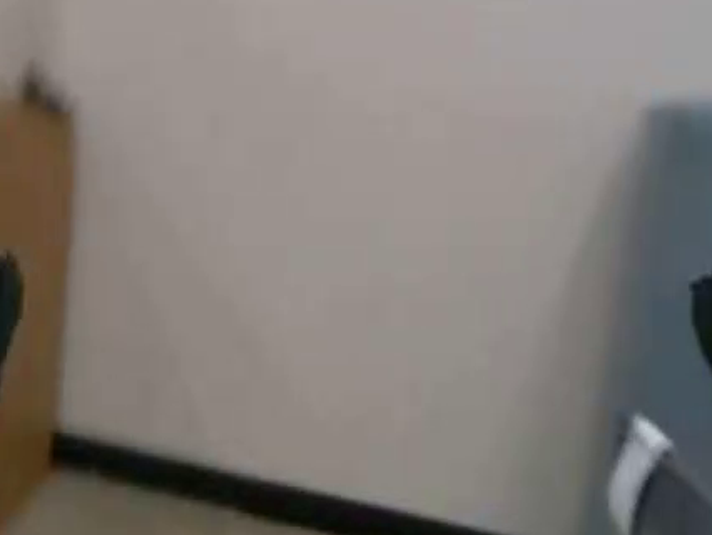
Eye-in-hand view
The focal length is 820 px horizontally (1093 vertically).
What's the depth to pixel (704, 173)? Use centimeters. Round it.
105

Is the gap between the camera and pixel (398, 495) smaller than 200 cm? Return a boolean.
true

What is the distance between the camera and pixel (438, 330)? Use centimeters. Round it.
124

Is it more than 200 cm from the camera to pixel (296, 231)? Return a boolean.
false

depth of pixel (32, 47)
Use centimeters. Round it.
122

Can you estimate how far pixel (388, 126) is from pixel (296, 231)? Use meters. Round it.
0.18

